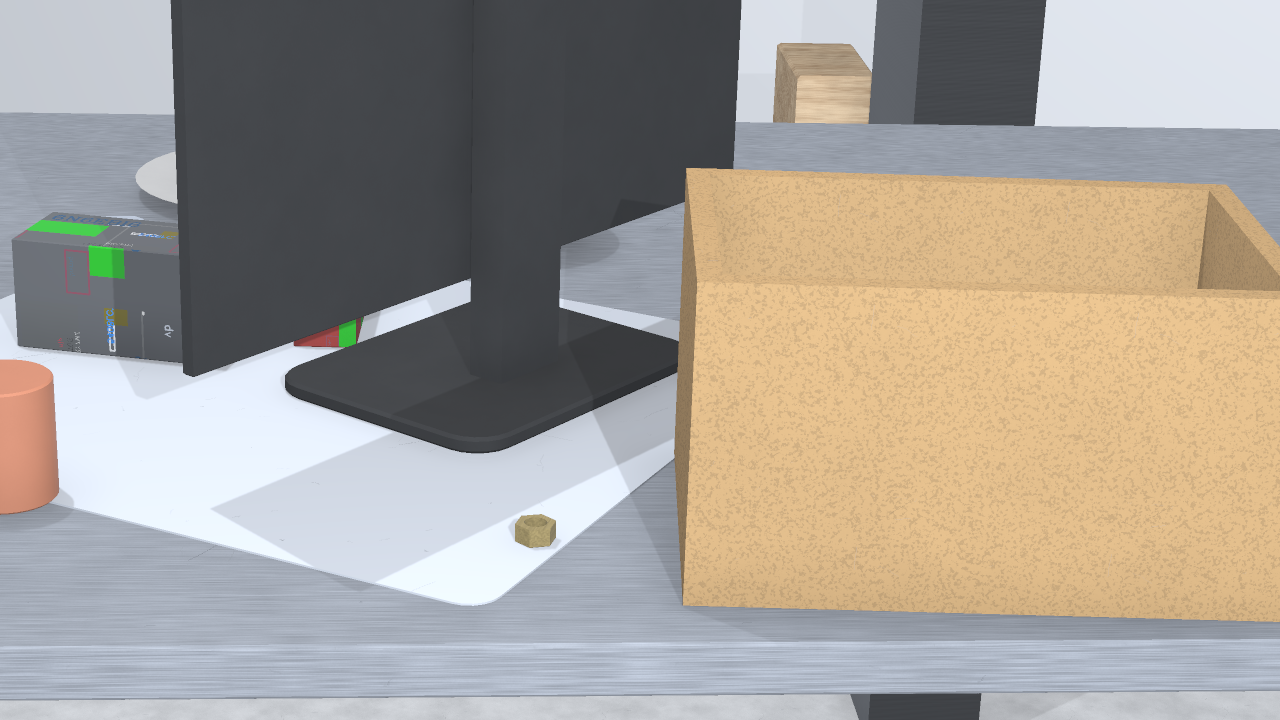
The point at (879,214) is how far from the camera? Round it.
4 feet.
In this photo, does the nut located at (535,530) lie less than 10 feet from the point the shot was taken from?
Yes.
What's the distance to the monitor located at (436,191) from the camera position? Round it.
5 feet.
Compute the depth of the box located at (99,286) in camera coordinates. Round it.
5 feet.
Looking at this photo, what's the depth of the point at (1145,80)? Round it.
13 feet.
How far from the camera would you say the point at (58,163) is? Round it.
6 feet.
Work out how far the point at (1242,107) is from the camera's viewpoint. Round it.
12 feet.
